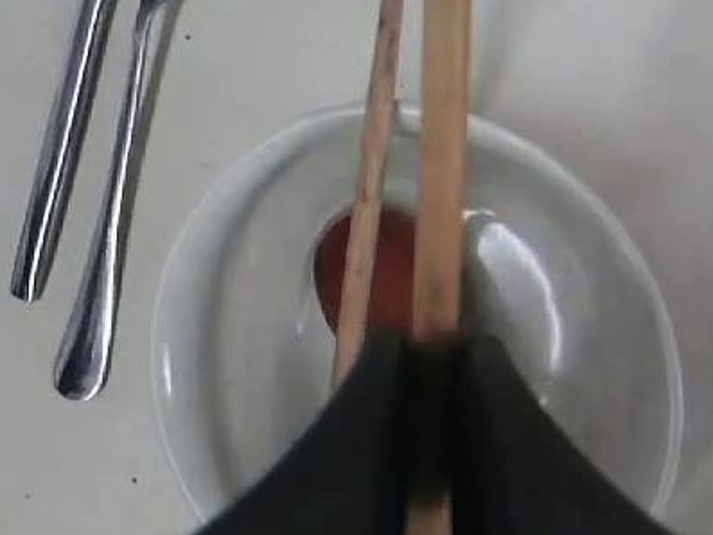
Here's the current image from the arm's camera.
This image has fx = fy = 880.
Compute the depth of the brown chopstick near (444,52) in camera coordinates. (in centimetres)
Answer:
about 11.8 cm
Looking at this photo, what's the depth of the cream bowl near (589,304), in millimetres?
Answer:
about 227 mm
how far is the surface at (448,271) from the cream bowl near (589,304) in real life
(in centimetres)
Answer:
about 11.7 cm
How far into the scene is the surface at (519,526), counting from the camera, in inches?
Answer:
about 2.9 in
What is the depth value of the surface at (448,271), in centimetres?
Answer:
about 12.1 cm
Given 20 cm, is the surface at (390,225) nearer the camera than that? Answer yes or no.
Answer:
no
